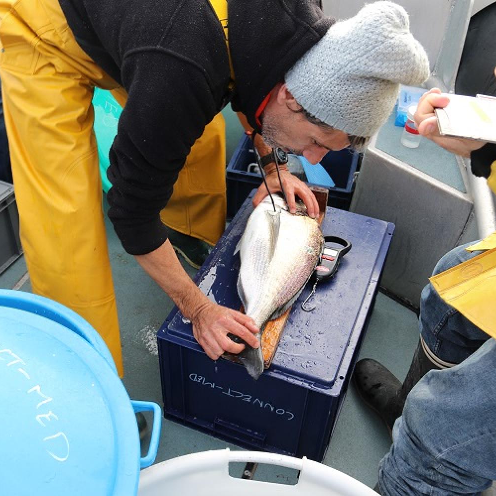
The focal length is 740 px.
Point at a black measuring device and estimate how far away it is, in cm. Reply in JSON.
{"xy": [327, 265], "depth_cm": 199.9}
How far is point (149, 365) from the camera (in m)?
2.241
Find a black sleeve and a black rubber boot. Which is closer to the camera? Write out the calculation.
Black sleeve: at (154, 142), depth ≈ 153.0 cm
Black rubber boot: at (389, 384), depth ≈ 208.2 cm
Comparison: 153.0 < 208.2
Closer to the camera: black sleeve
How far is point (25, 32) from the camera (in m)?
1.744
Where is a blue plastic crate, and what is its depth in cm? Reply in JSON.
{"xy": [295, 360], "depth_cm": 179.0}
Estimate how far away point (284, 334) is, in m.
1.848
